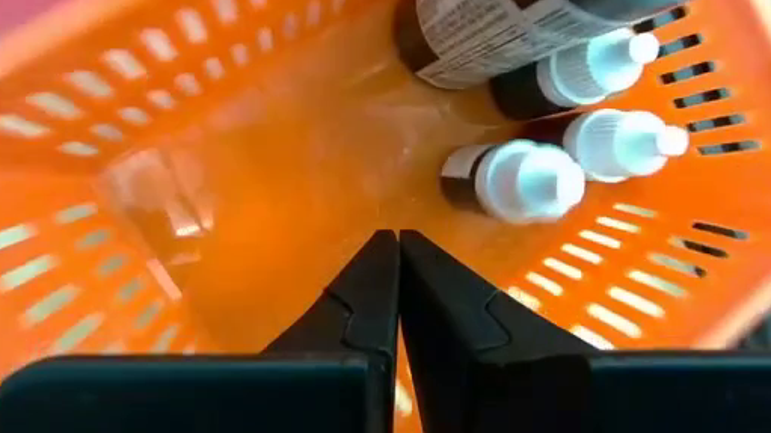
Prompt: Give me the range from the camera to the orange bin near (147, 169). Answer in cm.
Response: 12.8cm from the camera.

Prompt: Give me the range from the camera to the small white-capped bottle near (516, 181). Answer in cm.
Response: 11.0cm from the camera.

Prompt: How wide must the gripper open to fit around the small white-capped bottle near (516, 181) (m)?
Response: 0.019m

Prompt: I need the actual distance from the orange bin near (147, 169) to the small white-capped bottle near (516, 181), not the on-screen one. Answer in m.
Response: roughly 0.092m

